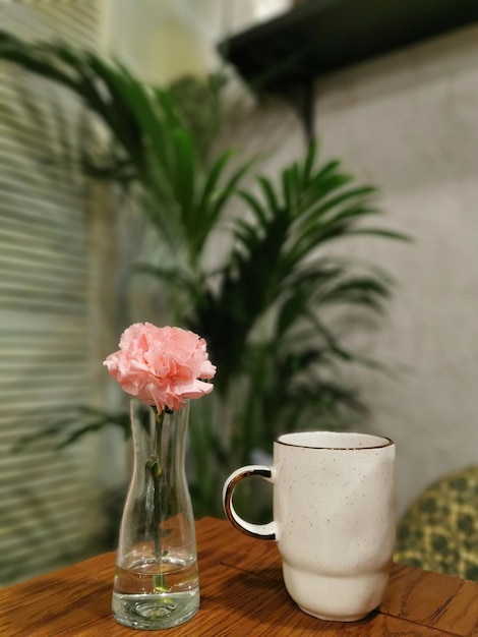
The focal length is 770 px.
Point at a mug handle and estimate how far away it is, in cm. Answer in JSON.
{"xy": [230, 507], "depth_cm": 51.0}
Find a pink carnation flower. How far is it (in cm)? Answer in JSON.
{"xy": [162, 365], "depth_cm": 47.2}
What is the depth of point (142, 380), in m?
0.47
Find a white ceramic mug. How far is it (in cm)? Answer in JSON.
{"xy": [329, 519], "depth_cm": 47.4}
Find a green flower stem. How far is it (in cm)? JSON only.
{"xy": [158, 505], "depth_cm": 49.5}
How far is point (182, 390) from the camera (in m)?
0.48
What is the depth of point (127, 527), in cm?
49.7
